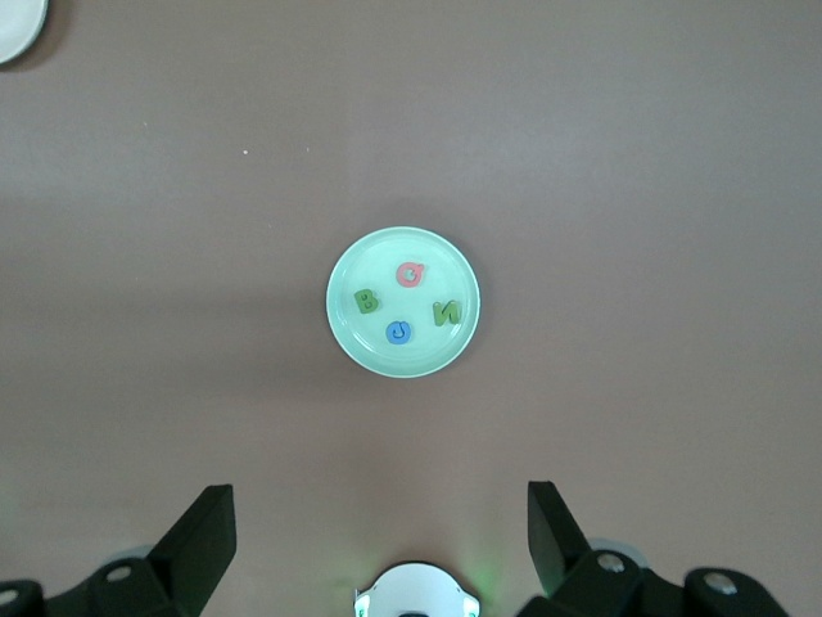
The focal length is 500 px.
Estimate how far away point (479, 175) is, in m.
0.631
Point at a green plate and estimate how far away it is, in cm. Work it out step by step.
Pixel: (403, 289)
Edges: (326, 302), (479, 302)
Apparent size = 479 − 326 = 153 px
Real size ≈ 19.8 cm
Depth = focal length × real size ÷ apparent size = 500 × 19.8 ÷ 153 = 64.7 cm
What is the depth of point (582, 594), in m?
0.094
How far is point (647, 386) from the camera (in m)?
0.676
